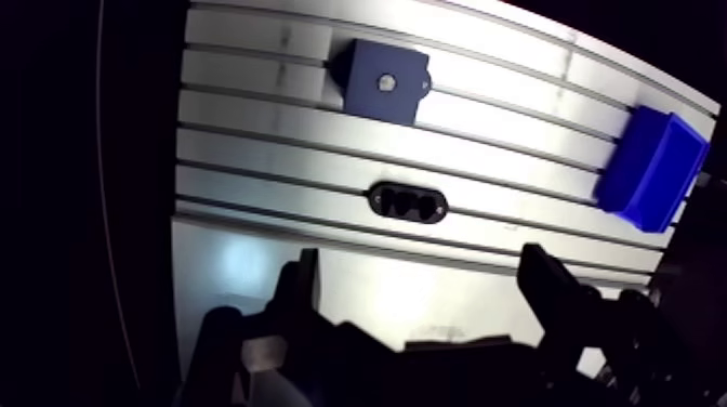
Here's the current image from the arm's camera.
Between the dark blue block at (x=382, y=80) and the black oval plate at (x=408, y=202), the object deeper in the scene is the black oval plate.
